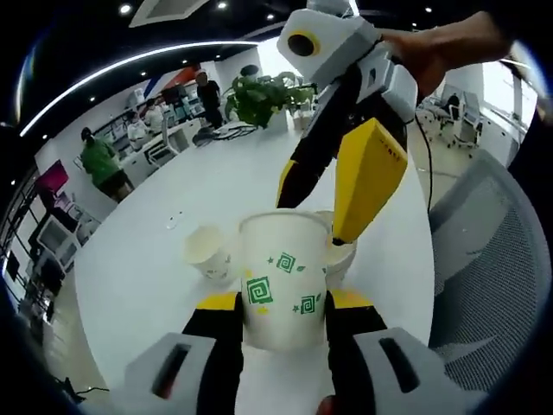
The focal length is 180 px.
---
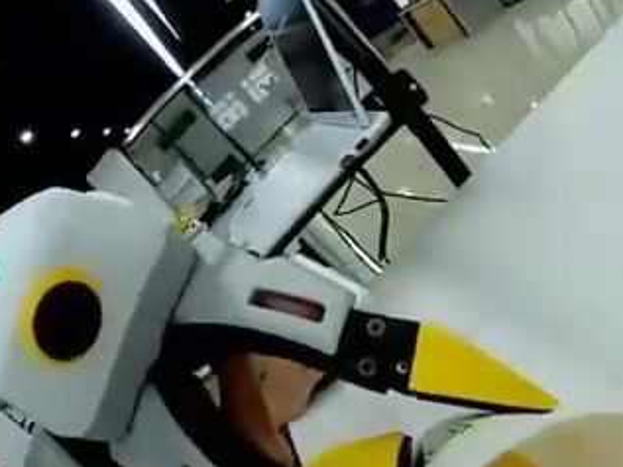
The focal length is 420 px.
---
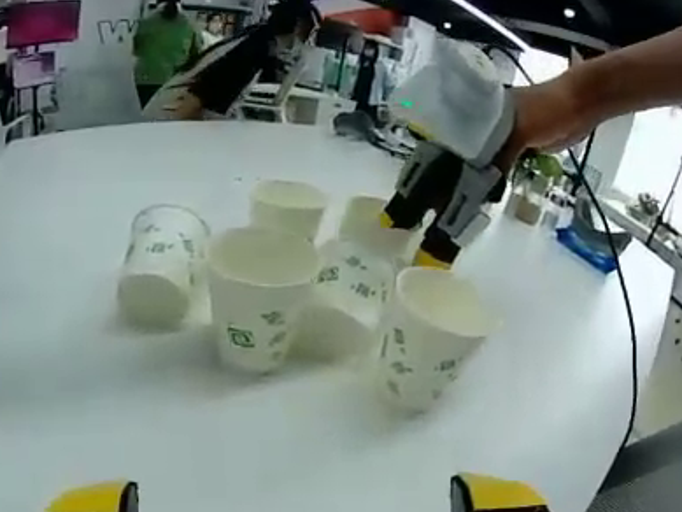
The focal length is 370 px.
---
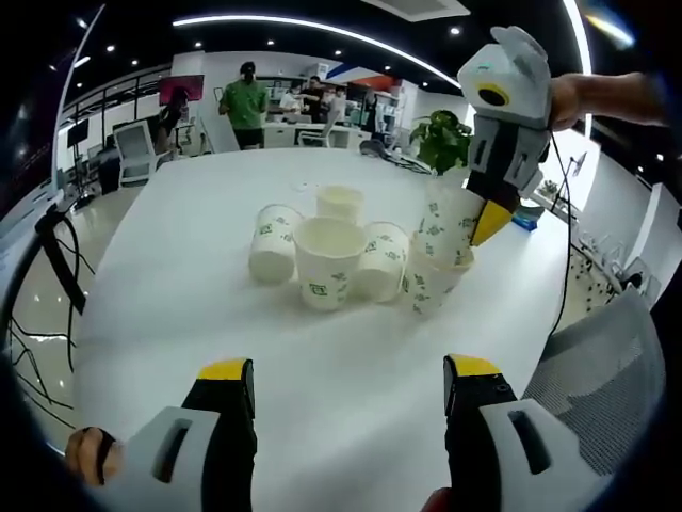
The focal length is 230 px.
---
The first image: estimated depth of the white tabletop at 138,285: 291 mm.
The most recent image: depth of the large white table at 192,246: 293 mm.
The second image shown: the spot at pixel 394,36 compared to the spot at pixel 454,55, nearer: The spot at pixel 454,55.
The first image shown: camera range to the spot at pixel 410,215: 295 mm.
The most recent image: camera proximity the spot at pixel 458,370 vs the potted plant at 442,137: The spot at pixel 458,370.
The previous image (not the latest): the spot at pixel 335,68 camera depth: 3793 mm.
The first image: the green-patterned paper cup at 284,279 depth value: 91 mm.
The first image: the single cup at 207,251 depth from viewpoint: 232 mm.
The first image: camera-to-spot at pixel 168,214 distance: 475 mm.
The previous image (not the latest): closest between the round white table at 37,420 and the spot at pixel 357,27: The round white table at 37,420.
